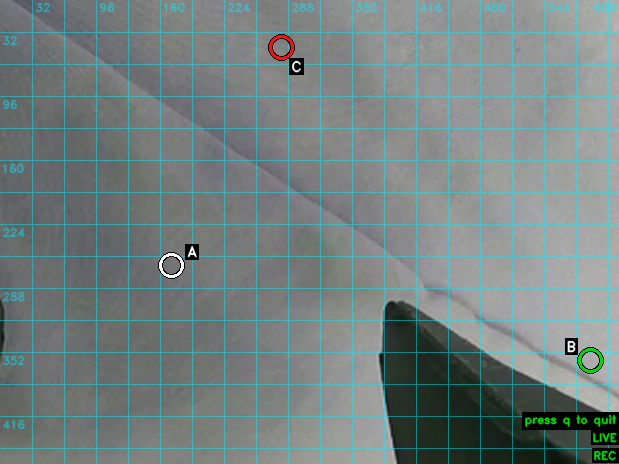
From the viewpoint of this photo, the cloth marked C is 0.16 m away.
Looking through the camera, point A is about 0.17 m away.
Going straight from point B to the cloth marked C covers 0.17 m.
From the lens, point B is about 0.26 m away.
